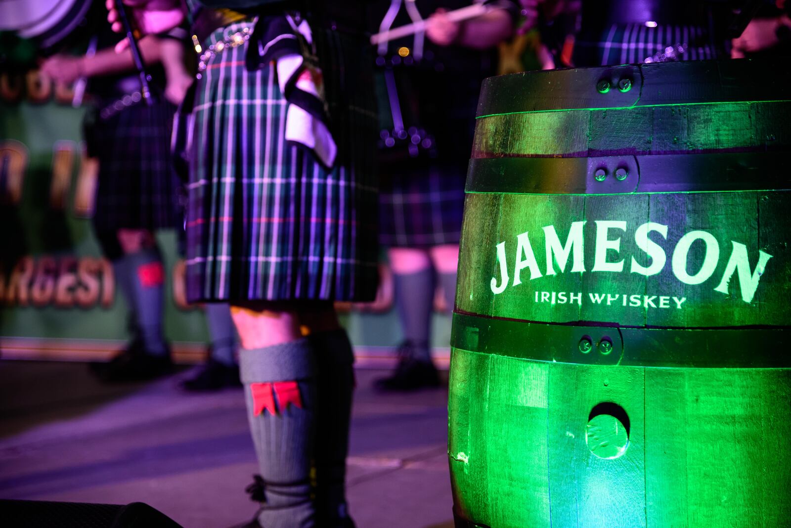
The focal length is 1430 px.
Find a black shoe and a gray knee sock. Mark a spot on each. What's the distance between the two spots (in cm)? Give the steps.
Black shoe: pixel (134, 366), depth ≈ 460.2 cm
Gray knee sock: pixel (149, 298), depth ≈ 467.3 cm
Difference in the image plane ≈ 22.0 cm
Depth difference = 467.3 − 460.2 = 7.1 cm
Total distance = √(difference in the image plane² + depth difference²) = √(22.0² + 7.1²) = 23.1 cm
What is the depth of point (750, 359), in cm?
245.4
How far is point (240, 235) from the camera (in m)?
2.885
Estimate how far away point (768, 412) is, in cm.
245.2
